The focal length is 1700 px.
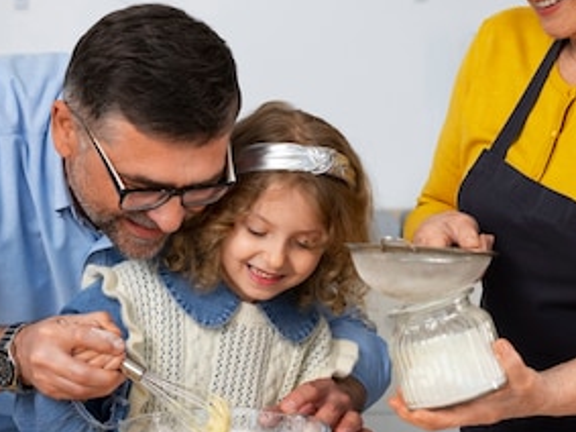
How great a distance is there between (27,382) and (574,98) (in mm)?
804

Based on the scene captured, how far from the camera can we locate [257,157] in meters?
2.28

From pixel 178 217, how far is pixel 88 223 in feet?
0.78

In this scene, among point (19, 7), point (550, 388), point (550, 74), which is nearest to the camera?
point (550, 388)

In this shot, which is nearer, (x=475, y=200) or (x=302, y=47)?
(x=475, y=200)

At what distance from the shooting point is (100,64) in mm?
2089

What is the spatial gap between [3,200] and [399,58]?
6.56 feet

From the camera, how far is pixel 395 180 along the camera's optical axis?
420cm

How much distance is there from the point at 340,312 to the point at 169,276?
261mm

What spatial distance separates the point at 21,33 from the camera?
13.3ft

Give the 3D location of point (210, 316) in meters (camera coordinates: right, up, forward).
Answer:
(-0.11, -0.14, 2.36)

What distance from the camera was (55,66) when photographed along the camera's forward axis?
2412 mm

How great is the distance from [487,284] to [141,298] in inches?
19.5

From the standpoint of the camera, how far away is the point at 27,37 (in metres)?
4.07

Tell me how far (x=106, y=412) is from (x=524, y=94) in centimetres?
71

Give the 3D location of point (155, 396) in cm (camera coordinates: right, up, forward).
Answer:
(-18, -24, 226)

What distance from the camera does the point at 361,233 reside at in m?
2.38

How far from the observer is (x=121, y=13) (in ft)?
6.95

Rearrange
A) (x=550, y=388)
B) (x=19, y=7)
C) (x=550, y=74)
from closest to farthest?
(x=550, y=388)
(x=550, y=74)
(x=19, y=7)

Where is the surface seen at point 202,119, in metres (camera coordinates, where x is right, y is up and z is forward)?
(-0.10, 0.12, 2.05)

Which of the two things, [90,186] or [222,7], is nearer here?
[90,186]

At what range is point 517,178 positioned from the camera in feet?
7.57
